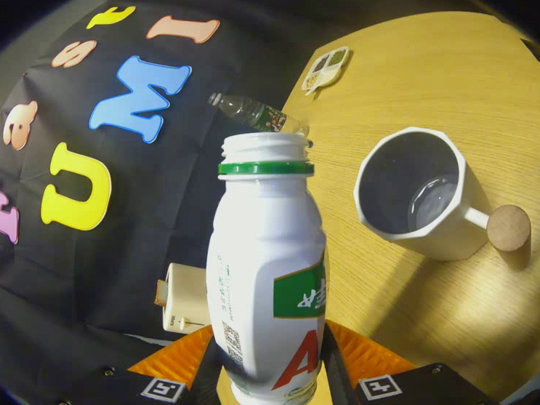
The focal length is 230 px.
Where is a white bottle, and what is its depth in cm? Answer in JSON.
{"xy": [264, 268], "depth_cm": 8.2}
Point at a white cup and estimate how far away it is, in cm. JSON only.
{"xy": [394, 198], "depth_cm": 16.9}
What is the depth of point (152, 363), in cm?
7.9
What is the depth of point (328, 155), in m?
0.381
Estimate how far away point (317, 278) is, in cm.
8.9
